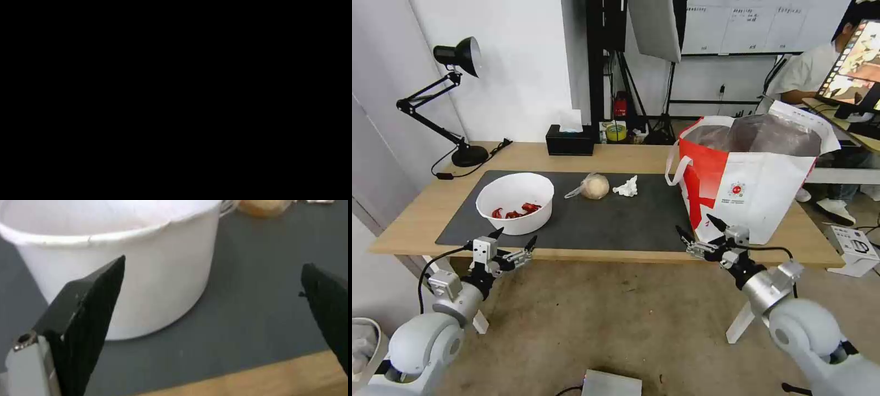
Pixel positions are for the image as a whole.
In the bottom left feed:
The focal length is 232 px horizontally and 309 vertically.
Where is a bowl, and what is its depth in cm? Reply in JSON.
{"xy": [109, 236], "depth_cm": 15.1}
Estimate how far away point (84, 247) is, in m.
0.153
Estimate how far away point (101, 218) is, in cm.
32.3
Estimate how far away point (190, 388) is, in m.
0.186
